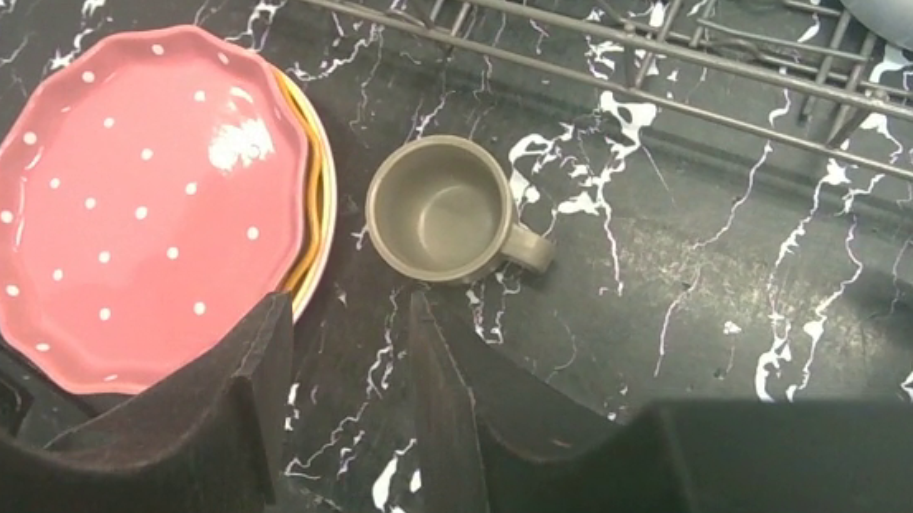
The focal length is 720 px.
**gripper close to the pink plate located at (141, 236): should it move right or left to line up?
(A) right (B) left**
B

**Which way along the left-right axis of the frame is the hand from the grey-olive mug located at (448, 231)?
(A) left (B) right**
A

